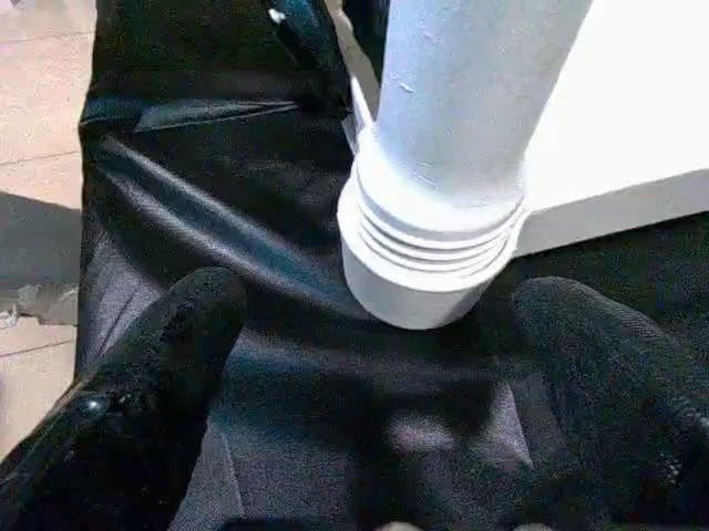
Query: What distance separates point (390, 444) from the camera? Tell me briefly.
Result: Depth: 14.3 centimetres.
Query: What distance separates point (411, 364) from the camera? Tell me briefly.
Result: Depth: 15.5 centimetres.
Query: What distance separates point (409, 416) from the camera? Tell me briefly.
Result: Depth: 14.7 centimetres.
